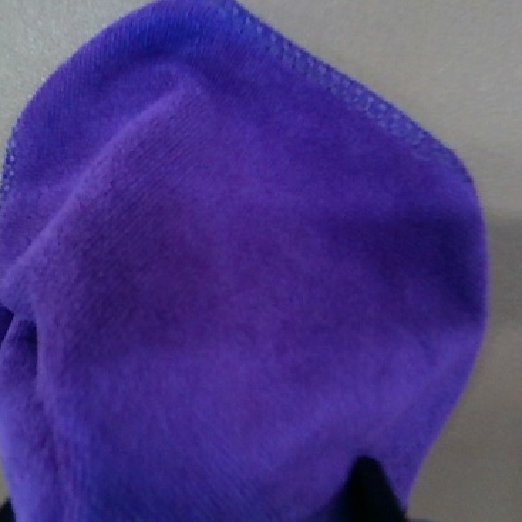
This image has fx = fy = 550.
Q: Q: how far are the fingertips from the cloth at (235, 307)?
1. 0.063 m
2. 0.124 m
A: 1
